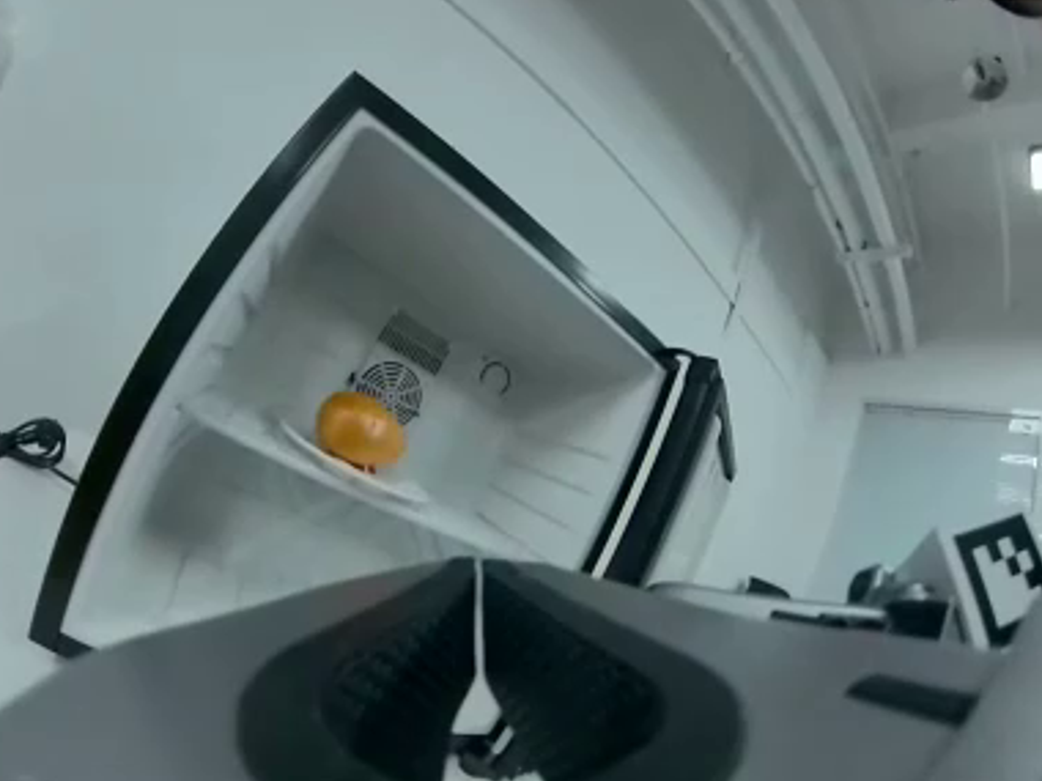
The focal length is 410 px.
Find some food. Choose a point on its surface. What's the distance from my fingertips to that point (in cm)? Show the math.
Where the fingertips would meet: at (510, 545), depth ≈ 11.0 cm
Food: at (355, 428), depth ≈ 34.1 cm
Ahead = object depth − fingertip depth = 34.1 − 11.0 = 23.1 cm
Right of the fingertips ≈ -11.6 cm
Down from the fingertips ≈ 0.9 cm
Straight-line distance = √(ahead² + right² + down²) = √(23.1² + (-11.6)² + 0.9²) = 25.9 cm
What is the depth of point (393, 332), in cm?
49.1
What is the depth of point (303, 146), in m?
0.247
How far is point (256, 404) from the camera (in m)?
0.417
